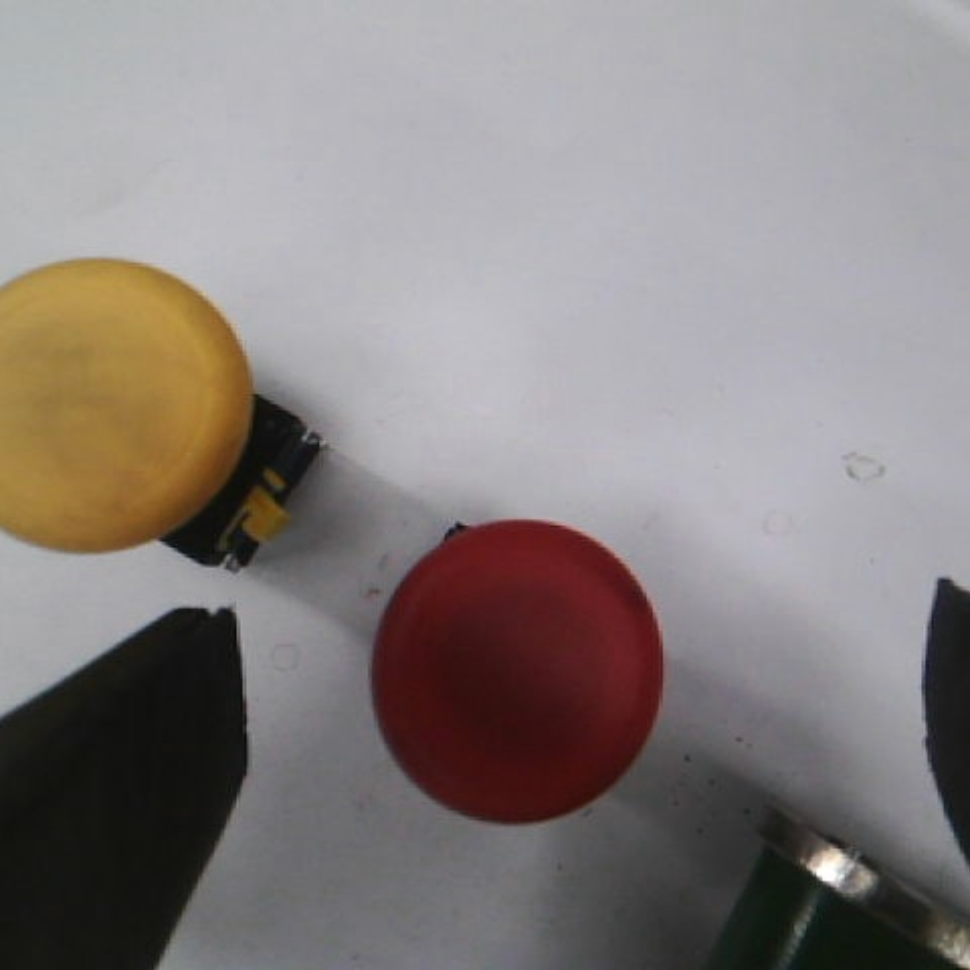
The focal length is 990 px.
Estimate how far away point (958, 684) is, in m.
0.10
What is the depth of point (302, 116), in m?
0.21
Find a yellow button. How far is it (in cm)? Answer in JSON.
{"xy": [93, 393], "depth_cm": 12.7}
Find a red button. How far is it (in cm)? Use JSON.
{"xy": [516, 667], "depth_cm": 12.9}
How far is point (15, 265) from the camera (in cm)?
20.0
